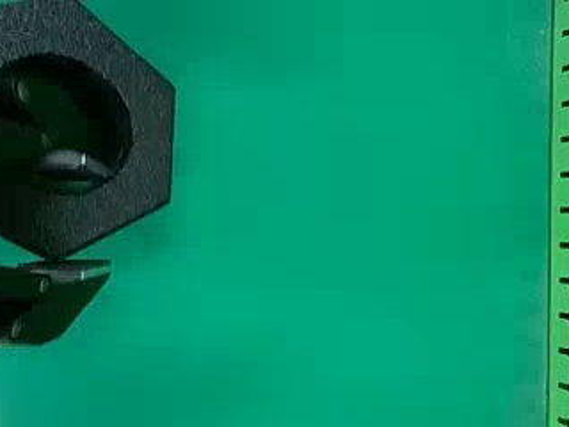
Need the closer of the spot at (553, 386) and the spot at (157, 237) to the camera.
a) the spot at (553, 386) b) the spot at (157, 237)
b
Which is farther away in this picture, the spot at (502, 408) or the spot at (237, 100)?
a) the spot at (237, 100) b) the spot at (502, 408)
b
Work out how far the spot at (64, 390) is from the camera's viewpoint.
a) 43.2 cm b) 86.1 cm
a
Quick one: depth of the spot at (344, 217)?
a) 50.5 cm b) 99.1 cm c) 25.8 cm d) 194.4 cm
a
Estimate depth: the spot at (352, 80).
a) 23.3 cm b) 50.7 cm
b
